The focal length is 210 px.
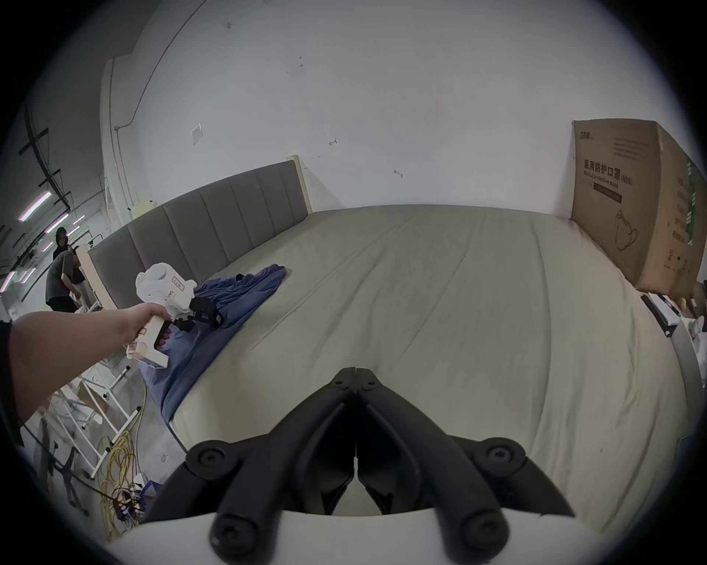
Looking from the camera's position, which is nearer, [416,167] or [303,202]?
[416,167]

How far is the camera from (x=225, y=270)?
29.42 inches

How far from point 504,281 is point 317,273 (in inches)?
18.12

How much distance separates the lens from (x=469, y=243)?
1.781ft

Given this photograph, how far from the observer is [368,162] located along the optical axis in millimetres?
980

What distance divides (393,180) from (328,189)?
1.303 ft

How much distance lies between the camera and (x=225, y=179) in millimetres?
731

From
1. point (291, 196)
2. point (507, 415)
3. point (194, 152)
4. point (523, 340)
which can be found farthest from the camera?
point (194, 152)

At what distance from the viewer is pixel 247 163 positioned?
4.161ft

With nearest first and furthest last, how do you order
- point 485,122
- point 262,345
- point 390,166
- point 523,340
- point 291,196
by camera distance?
1. point 523,340
2. point 262,345
3. point 485,122
4. point 390,166
5. point 291,196

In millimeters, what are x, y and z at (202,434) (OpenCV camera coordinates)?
(-233, 236, 211)

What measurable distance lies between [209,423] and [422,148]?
46.76 inches

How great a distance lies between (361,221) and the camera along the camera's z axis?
88.0cm

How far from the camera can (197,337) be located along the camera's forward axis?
380 millimetres

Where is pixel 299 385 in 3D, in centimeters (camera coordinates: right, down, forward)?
(-8.0, 15.3, 28.2)

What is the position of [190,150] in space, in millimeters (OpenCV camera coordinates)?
(-1621, -1322, 1389)

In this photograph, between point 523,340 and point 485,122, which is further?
point 485,122

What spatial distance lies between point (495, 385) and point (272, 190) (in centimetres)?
114.5

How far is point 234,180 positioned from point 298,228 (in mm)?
396

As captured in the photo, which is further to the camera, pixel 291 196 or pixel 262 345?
pixel 291 196

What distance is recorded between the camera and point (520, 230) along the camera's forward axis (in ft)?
1.86

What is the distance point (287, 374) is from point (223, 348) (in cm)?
18.5

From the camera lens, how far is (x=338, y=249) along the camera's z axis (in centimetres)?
66.4
